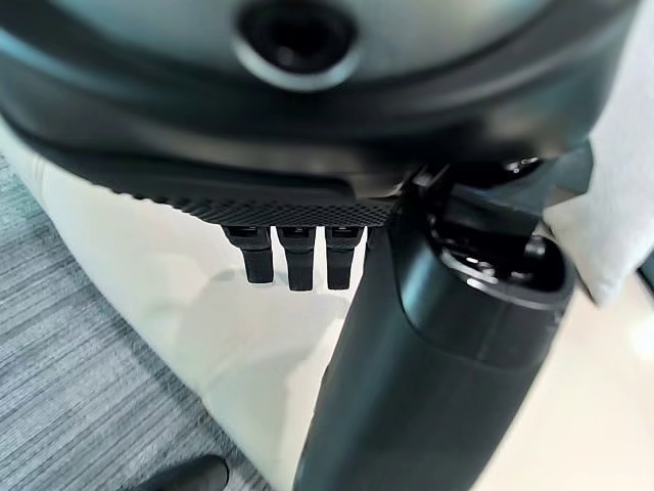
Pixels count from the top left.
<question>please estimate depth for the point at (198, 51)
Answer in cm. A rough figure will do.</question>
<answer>4cm</answer>
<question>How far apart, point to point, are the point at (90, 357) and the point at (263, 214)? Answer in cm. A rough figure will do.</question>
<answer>72cm</answer>
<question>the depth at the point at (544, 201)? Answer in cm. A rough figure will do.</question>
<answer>6cm</answer>
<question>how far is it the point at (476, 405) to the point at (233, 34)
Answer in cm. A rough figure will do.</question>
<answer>8cm</answer>
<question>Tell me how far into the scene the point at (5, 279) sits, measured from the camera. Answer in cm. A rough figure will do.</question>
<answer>60cm</answer>
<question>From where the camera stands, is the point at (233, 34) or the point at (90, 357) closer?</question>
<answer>The point at (233, 34)</answer>
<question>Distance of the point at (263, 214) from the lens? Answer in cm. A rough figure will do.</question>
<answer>8cm</answer>
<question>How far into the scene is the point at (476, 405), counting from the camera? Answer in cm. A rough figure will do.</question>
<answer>6cm</answer>
